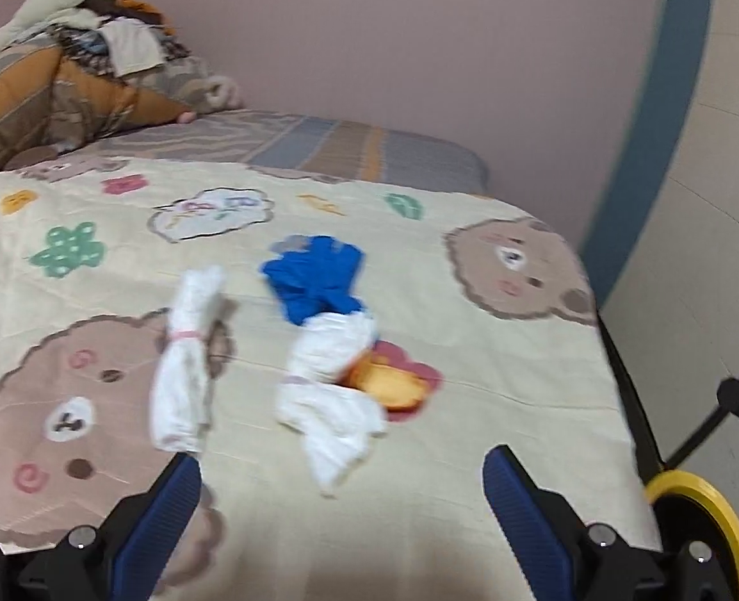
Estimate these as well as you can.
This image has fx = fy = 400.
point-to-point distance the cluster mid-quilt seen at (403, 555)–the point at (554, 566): 5.6 inches
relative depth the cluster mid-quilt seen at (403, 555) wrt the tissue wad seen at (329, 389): -2.7 inches
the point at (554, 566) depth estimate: 2.3 inches
